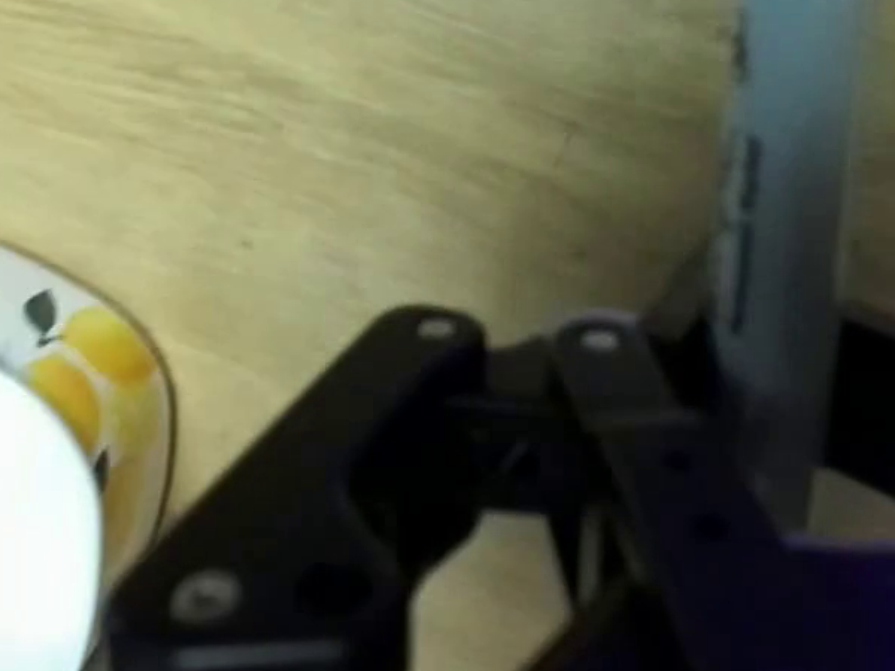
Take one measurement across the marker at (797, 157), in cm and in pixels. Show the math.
Physical size ≈ 1.5 cm
Edge pixels: (724, 150), (849, 162)
Apparent size = √((849 − 724)² + (162 − 150)²) = 126 px
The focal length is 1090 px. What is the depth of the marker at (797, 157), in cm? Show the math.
Depth = focal length × physical size / apparent size = 1090 × 1.5 / 126 = 13.0 cm
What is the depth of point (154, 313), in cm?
36.6
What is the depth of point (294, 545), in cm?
9.3
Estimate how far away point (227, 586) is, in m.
0.088
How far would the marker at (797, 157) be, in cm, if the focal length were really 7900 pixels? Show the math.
Depth = focal length × physical size / apparent size = 7900 × 1.5 / 126 = 94.0 cm
